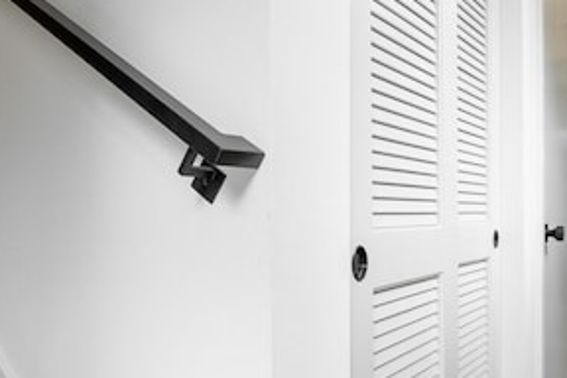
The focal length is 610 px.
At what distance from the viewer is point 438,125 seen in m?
1.49

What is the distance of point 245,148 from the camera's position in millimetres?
791

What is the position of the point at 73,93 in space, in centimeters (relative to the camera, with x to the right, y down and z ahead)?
(-39, -18, 110)

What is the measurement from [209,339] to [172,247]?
15cm

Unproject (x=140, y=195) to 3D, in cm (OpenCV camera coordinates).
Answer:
(-23, 1, 97)

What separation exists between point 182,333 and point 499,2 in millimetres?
1669

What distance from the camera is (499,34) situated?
212cm

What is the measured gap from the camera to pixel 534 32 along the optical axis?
2.20 metres

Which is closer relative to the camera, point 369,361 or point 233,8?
point 233,8

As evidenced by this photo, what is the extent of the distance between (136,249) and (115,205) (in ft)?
0.30

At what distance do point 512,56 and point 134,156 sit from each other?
1.52 metres

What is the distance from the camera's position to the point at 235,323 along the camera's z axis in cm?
85

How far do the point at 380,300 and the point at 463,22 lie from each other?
1.01 metres

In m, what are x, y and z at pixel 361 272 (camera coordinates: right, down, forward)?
(0.13, 0.15, 1.09)

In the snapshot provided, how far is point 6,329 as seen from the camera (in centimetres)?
121

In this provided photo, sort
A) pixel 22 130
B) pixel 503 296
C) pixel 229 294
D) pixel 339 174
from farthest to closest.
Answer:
1. pixel 503 296
2. pixel 22 130
3. pixel 339 174
4. pixel 229 294

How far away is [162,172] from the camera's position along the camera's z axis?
3.09ft

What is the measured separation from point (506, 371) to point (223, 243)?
1516 mm

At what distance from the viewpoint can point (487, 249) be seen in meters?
1.91

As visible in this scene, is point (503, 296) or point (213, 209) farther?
point (503, 296)

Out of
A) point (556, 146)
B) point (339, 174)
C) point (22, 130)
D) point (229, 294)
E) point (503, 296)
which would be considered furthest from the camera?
point (556, 146)

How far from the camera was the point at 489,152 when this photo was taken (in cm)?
204

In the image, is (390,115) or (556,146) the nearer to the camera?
(390,115)
